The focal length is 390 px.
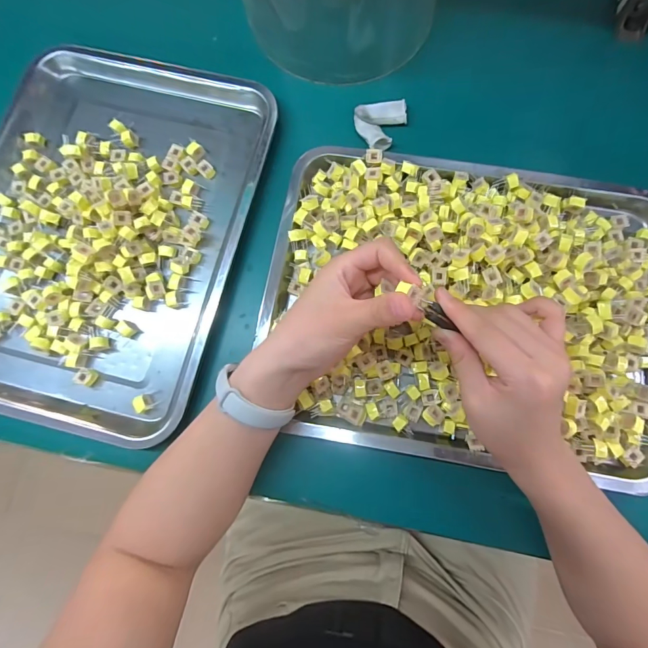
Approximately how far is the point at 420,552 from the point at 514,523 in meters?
0.187

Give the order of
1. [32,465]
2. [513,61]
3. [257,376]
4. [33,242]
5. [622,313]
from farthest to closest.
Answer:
[32,465], [513,61], [33,242], [622,313], [257,376]

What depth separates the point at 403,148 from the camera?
0.727m

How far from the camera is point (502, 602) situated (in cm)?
47.2

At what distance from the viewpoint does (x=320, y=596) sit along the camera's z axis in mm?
446

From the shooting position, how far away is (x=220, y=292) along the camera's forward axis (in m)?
0.401

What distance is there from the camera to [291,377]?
0.987 ft

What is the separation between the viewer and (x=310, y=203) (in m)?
0.400

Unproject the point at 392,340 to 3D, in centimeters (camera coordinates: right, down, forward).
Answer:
(6.9, 1.5, 37.9)

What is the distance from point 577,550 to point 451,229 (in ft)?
0.914

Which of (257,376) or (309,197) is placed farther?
(309,197)

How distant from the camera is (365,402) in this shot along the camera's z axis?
0.375 metres

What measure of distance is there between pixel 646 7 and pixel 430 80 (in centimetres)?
34.3

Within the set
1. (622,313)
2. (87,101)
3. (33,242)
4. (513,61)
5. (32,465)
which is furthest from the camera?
(32,465)

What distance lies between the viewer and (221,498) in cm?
34.4

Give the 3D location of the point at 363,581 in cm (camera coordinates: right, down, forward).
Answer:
(4.7, 28.3, 45.2)

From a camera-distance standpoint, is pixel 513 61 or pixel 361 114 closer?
pixel 361 114

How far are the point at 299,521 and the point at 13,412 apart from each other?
330 millimetres

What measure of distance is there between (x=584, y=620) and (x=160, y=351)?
1.451ft

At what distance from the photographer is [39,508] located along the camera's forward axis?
5.888 ft

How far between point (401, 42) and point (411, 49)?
1.9 cm

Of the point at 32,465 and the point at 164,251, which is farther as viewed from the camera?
the point at 32,465

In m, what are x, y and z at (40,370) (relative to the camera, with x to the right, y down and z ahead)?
(-0.277, 0.043, 0.424)
